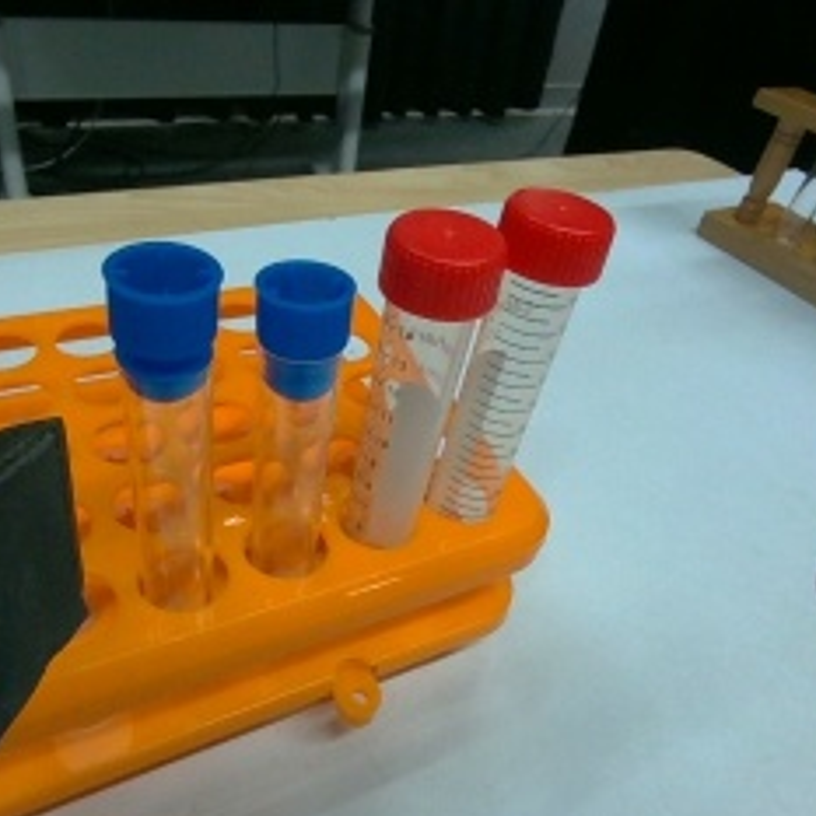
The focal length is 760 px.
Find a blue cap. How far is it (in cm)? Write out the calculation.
Position in the image: (162, 274)
Edges: (162, 243), (162, 400)
Size in pixels = 400 - 243 = 157 px
Physical size ≈ 2.3 cm
Depth = focal length · physical size / size in pixels = 760 · 2.3 / 157 = 11.1 cm
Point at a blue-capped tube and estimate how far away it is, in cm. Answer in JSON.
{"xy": [302, 288], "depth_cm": 12.3}
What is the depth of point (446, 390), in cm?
14.3
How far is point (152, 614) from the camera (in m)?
0.147
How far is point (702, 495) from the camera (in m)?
0.272
